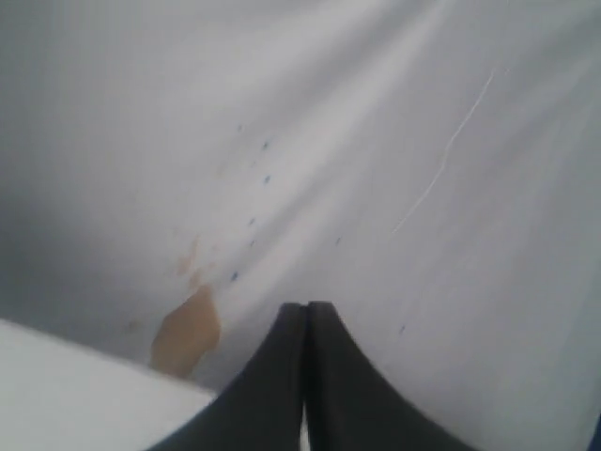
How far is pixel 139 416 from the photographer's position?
0.591 metres

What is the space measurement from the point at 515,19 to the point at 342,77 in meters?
0.319

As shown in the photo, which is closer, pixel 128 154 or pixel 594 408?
pixel 128 154

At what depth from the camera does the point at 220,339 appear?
862 millimetres

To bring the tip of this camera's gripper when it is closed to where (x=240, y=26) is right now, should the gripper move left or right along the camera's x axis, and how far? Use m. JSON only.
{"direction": "left", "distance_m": 0.096}

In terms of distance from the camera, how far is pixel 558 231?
2.878ft

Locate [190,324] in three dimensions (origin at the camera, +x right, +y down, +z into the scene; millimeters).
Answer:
(-202, 222, 858)

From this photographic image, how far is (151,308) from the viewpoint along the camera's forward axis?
853 mm

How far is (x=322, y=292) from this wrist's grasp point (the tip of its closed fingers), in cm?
75.9

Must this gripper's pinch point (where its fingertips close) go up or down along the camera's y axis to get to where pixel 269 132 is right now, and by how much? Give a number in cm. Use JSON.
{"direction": "up", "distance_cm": 16.2}

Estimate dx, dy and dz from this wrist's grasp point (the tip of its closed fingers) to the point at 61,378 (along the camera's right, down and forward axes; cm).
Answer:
(-31.1, 19.4, 48.8)

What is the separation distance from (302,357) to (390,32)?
79.3 cm

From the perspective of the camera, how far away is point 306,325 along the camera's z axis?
0.101 m

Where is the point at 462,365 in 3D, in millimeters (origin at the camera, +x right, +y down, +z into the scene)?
(311, 307, 888)

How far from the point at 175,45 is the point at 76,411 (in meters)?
0.555

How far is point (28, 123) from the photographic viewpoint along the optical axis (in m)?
0.798

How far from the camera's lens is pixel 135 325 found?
851 mm

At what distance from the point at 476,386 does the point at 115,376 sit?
0.650 meters

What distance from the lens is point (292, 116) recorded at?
83.2 cm

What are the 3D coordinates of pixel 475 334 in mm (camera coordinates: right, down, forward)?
(336, 248, 887)

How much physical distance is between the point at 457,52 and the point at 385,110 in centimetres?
15.8

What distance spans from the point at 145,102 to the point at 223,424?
81.4 centimetres

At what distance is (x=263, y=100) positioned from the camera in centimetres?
81.4
